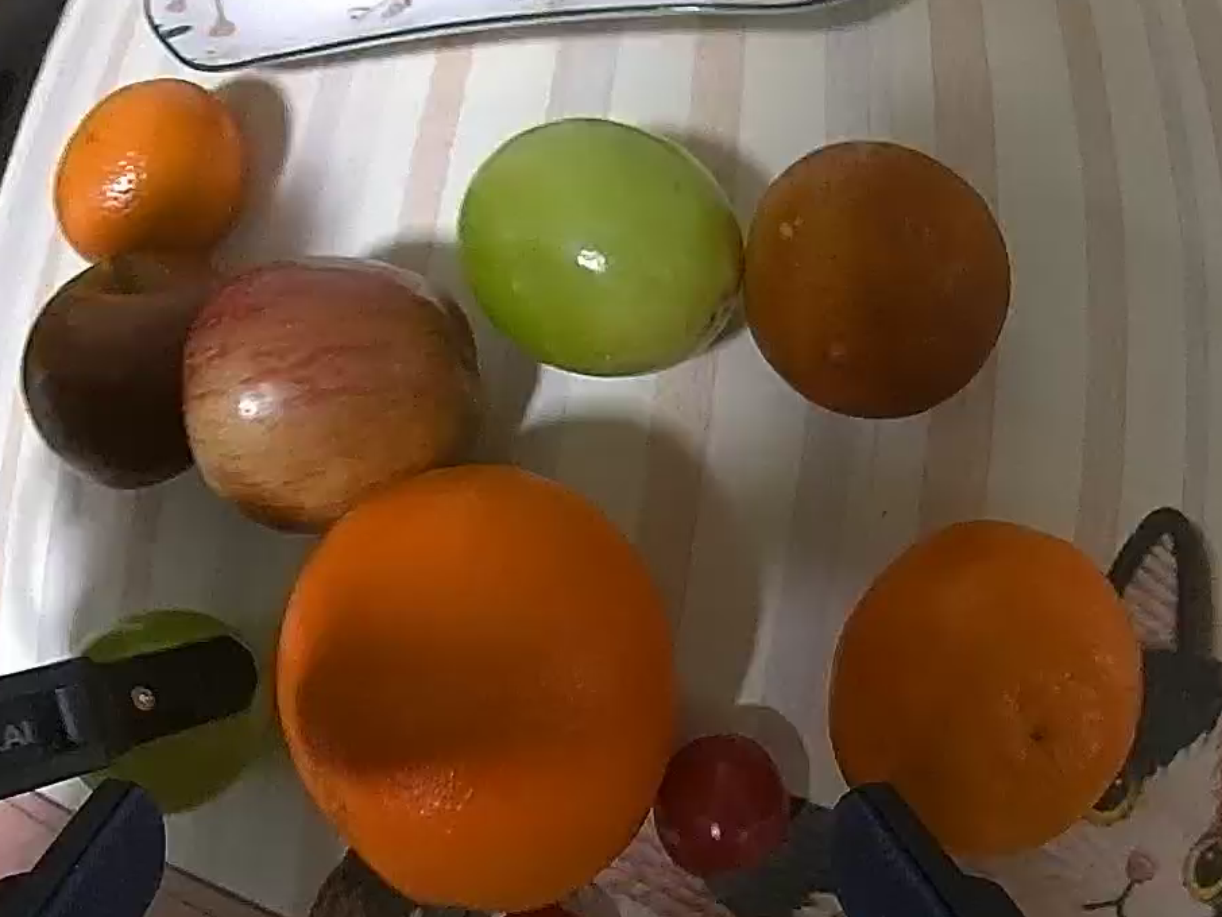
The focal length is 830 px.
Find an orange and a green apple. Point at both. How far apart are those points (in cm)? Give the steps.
Orange: pixel (472, 662), depth: about 13.5 cm
Green apple: pixel (600, 243), depth: about 14.4 cm
Offset in the image plane: about 7.8 cm
Depth offset = 14.4 - 13.5 = 0.9 cm
Straight-line distance = sqrt(offset in the image plane^2 + depth offset^2) = sqrt(7.8^2 + 0.9^2) = 7.9 cm
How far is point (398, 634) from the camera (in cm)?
13.9
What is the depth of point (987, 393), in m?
0.158
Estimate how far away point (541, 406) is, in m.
0.198
